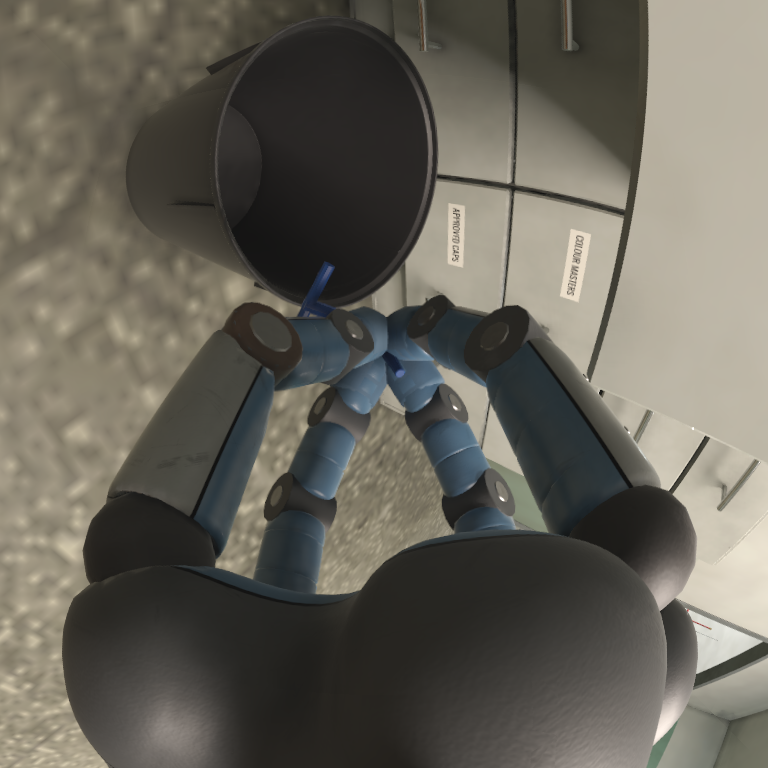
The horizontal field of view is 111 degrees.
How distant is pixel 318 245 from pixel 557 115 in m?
0.332

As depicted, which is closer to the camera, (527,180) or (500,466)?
(527,180)

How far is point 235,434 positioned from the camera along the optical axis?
7.1 centimetres

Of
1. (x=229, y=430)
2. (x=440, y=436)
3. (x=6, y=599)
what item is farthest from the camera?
(x=6, y=599)

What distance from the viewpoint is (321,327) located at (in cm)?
11.8

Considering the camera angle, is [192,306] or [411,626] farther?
[192,306]

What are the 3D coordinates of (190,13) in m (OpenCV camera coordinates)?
(-0.231, -0.443, 0.284)

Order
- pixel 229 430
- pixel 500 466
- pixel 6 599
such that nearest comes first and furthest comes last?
pixel 229 430 → pixel 6 599 → pixel 500 466

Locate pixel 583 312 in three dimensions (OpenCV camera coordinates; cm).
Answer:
(27.8, -9.9, 49.8)

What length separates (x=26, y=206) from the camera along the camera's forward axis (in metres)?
0.260

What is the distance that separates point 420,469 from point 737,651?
6.222m

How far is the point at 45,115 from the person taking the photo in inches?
9.05

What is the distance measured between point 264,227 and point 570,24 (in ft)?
1.442

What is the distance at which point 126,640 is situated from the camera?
32 millimetres

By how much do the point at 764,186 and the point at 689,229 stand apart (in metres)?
0.030

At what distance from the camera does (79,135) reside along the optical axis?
0.272m

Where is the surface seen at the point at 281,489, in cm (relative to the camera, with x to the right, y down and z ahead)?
(-3.9, 4.0, 14.4)

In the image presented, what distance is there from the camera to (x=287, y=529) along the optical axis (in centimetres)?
13.1

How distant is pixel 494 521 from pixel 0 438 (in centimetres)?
52.3

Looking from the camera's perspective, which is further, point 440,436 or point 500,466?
point 500,466

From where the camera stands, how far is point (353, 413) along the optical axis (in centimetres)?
16.1

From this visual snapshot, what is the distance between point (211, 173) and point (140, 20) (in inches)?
13.29

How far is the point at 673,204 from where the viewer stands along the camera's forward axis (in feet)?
0.291
